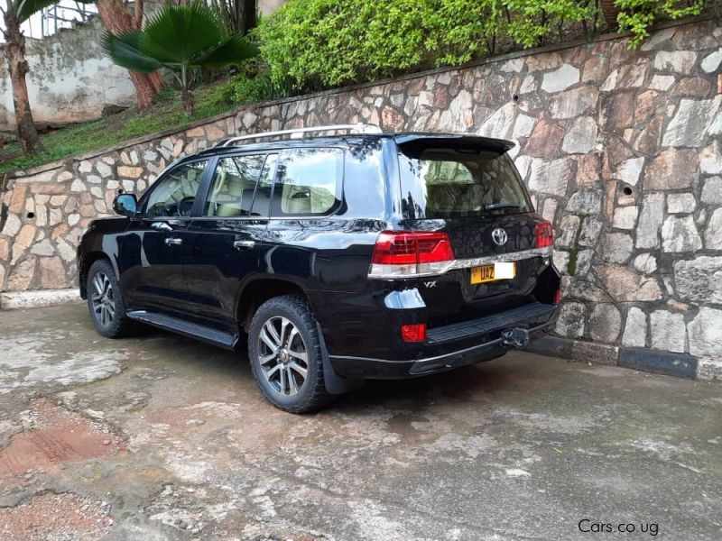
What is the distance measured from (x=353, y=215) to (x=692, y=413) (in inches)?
104

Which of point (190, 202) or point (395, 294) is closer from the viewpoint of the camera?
point (395, 294)

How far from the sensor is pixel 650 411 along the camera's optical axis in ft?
13.4

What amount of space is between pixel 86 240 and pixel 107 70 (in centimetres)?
859

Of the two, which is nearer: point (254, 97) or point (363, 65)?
point (363, 65)

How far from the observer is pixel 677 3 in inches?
193

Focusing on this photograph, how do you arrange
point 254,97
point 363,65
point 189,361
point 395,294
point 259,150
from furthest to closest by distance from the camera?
point 254,97
point 363,65
point 189,361
point 259,150
point 395,294

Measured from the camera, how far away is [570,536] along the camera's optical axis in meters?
2.67

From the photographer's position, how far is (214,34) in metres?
8.59

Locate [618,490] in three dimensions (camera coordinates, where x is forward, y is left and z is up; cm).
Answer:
(305, -131, -111)

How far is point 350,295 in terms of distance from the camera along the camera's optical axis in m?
3.54

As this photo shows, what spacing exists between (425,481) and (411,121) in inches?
193

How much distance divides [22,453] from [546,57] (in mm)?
5406

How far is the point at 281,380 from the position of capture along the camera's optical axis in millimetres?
4121

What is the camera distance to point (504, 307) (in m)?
4.02

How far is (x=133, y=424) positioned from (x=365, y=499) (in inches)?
71.0

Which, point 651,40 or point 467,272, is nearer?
point 467,272

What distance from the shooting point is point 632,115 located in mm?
5195

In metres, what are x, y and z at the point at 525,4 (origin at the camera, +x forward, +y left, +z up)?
(5.49, -1.50, 2.44)

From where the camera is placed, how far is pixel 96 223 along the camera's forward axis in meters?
6.12

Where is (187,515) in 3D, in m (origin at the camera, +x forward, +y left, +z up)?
(2.90, 0.84, -1.18)

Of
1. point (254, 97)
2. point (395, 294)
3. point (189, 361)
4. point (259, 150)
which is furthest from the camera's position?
point (254, 97)

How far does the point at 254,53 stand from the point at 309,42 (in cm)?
171
